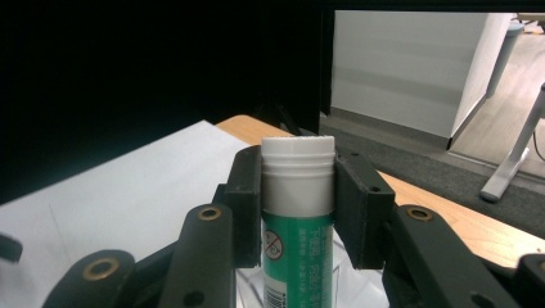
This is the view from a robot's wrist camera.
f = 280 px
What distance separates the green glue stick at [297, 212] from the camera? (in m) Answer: 0.09
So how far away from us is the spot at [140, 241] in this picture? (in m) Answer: 0.34
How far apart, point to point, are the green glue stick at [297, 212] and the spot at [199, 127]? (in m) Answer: 0.52
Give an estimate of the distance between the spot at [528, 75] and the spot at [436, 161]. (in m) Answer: 1.87
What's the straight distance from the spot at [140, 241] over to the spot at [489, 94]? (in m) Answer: 2.64
